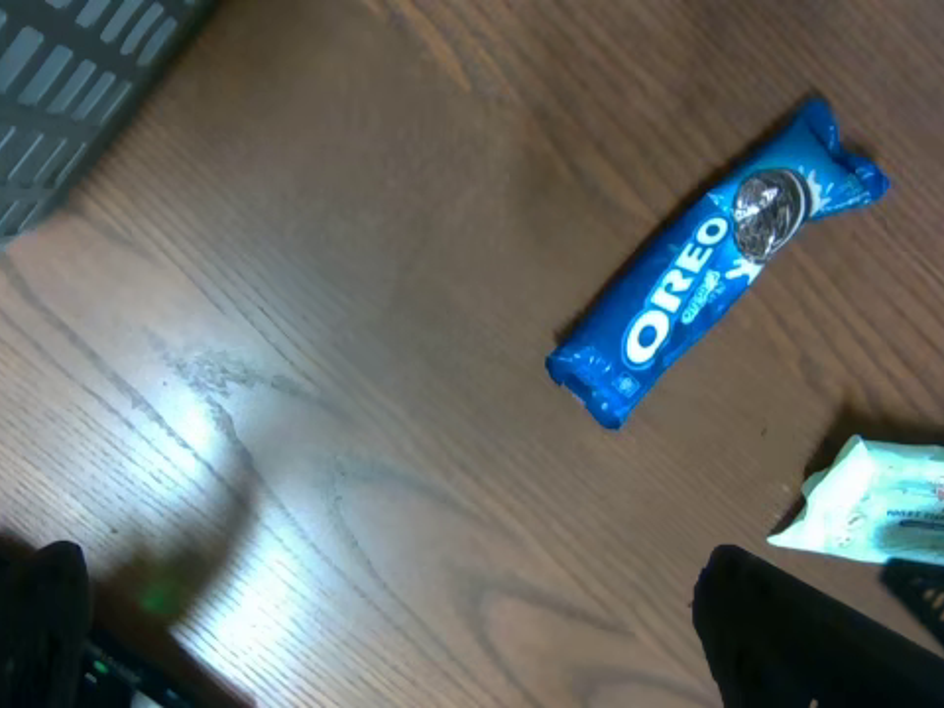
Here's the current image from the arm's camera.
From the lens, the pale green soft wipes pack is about 14.6in away.
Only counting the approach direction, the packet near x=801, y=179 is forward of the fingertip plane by 10.1in.
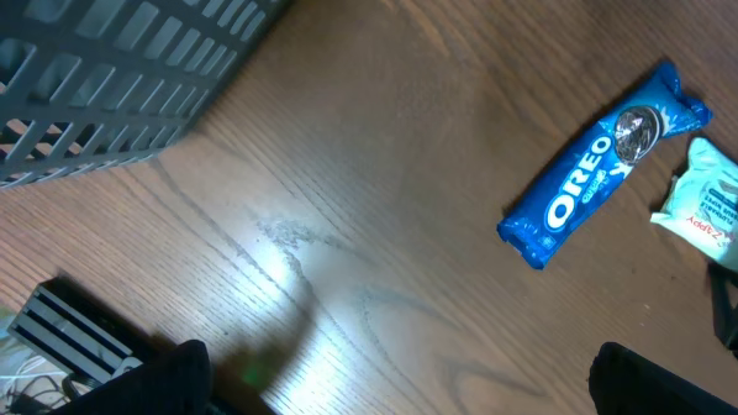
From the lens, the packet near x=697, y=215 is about 14.1in away.
